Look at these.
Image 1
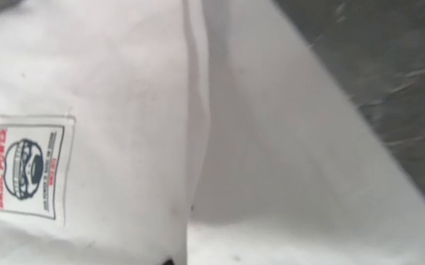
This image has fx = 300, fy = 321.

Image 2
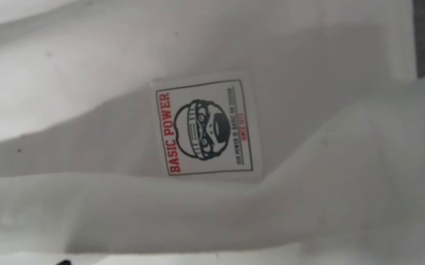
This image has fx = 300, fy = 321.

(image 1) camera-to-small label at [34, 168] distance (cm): 12
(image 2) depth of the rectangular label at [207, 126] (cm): 13
